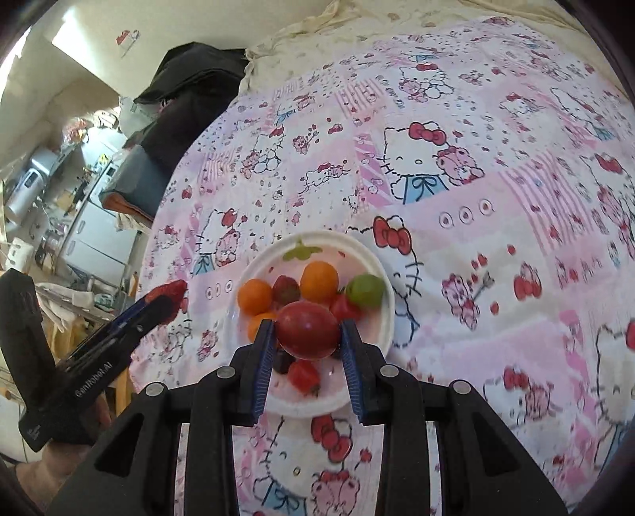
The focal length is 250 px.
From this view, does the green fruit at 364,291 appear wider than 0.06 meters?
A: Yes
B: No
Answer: B
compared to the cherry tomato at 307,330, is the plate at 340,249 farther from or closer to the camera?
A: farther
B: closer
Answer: A
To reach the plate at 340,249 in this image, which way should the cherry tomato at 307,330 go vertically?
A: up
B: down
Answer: A
